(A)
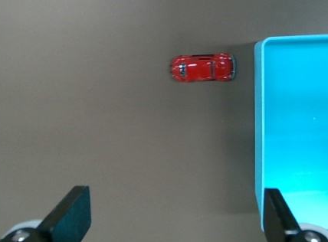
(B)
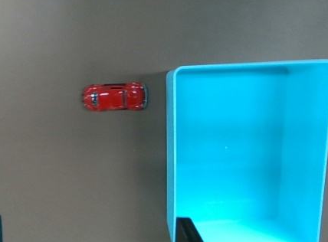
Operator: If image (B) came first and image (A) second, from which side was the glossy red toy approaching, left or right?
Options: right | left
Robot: left
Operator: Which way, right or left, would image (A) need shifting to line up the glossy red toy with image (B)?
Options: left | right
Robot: left
